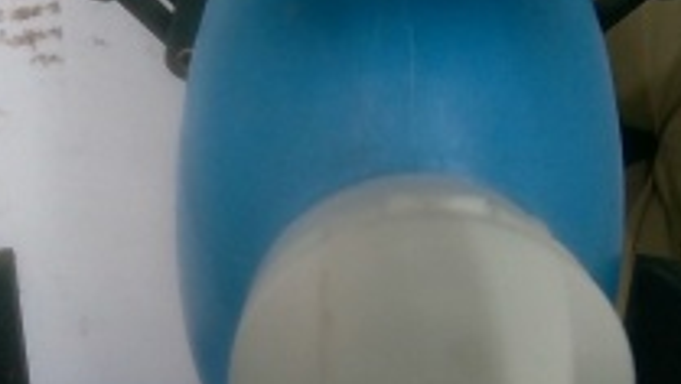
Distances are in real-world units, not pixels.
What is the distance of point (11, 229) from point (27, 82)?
2.88 inches

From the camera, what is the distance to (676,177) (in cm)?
45.5

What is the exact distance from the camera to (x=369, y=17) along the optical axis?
3.20 inches

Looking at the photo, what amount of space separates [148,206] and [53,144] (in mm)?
54

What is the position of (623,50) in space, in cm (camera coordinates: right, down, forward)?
(17.0, -8.5, 46.1)

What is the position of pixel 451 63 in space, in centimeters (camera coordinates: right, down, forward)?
(1.2, -1.4, 8.1)

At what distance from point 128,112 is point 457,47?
27.3 centimetres

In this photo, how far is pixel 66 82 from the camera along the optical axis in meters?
0.324

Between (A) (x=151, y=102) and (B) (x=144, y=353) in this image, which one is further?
(B) (x=144, y=353)

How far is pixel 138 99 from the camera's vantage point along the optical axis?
0.328 m

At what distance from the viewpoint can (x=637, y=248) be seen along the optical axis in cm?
48.4

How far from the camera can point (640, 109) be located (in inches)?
18.53

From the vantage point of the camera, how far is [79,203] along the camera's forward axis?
1.100ft

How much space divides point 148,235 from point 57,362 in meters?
0.087

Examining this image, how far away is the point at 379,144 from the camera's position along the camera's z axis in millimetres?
78

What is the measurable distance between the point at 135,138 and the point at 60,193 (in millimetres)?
47

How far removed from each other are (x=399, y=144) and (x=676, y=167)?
0.424m

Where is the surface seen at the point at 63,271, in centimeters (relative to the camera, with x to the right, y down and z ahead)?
(-14.0, 4.0, 34.1)

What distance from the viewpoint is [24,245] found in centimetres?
33.7
